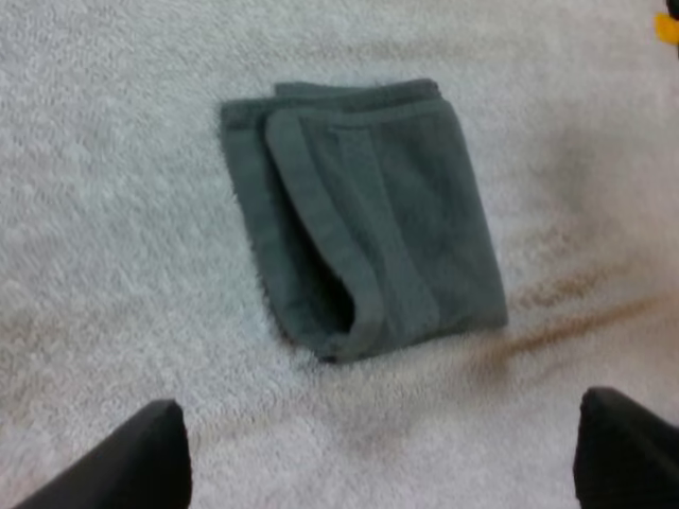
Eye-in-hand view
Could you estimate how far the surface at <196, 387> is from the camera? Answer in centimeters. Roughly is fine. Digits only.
30
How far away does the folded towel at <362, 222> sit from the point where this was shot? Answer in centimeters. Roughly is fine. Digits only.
33
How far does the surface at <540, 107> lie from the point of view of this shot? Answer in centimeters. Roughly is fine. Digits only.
49
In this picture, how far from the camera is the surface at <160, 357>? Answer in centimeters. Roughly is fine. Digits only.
29
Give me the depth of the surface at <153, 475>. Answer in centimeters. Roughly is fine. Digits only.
8
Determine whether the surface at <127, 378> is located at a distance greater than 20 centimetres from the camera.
yep
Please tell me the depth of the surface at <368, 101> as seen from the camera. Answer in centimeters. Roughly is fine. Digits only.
37
